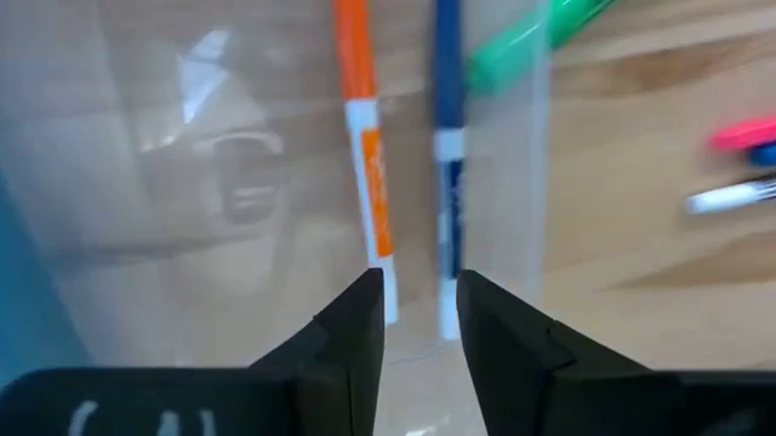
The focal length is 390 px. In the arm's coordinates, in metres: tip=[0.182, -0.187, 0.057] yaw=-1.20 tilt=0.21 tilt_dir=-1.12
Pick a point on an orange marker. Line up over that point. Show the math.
Orange marker: at (365, 162)
Going straight down, the gripper lands at: (388, 225)
Gap right in the picture ~ -0.009 m
Gap up in the picture ~ 0.026 m
Picture right, in the arm's axes = (cos(yaw), sin(yaw)) = (cos(-1.20), sin(-1.20)) = (0.362, -0.932)
Picture up, in the arm's axes = (-sin(yaw), cos(yaw)) = (0.932, 0.362)
Move = gap right * picture right + gap up * picture up = -0.009 * (0.362, -0.932) + 0.026 * (0.932, 0.362) = (0.021, 0.018) m
Goal = tip + move = (0.182, -0.187) + (0.021, 0.018) = (0.203, -0.169) m
Distance to move = sqrt(0.021**2 + 0.018**2) = 0.028 m
Lined up to begin with (within 0.02 m)? 0.028 >= 0.02, so no
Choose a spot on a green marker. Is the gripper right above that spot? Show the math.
Green marker: at (500, 61)
Going straight down, the gripper lands at: (388, 225)
Gap right in the picture ~ 0.040 m
Gap up in the picture ~ 0.063 m
Picture right, in the arm's axes = (cos(yaw), sin(yaw)) = (cos(-1.20), sin(-1.20)) = (0.362, -0.932)
Picture up, in the arm's axes = (-sin(yaw), cos(yaw)) = (0.932, 0.362)
Move = gap right * picture right + gap up * picture up = 0.040 * (0.362, -0.932) + 0.063 * (0.932, 0.362) = (0.073, -0.014) m
Goal = tip + move = (0.182, -0.187) + (0.073, -0.014) = (0.255, -0.201) m
Distance to move = sqrt(0.073**2 + (-0.014)**2) = 0.074 m
Lined up (within 0.02 m)? 0.074 >= 0.02, so no
